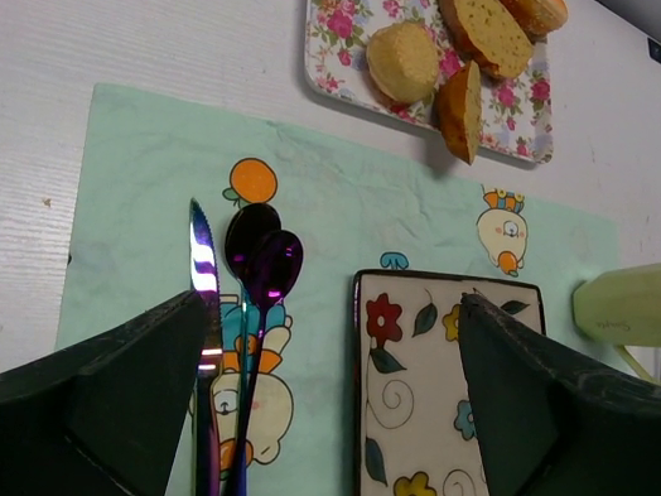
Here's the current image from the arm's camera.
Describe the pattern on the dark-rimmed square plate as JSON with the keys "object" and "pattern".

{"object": "dark-rimmed square plate", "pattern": "colourful flowers, leaves and spirals"}

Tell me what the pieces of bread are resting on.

A pink floral plate or tray.

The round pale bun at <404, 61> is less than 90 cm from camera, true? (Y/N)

Y.

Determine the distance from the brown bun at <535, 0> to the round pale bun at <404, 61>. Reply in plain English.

The distance from the brown bun at <535, 0> to the round pale bun at <404, 61> is 21.1 cm.

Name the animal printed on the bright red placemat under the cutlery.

The placemat is pale green, with a cartoon bear-like animal.

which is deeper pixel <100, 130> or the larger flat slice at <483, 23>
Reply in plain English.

From the camera's viewpoint, the farther of pixel <100, 130> and the larger flat slice at <483, 23> is the larger flat slice at <483, 23>.

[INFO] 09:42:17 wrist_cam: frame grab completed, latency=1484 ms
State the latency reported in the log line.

The reported latency is 1484 ms.

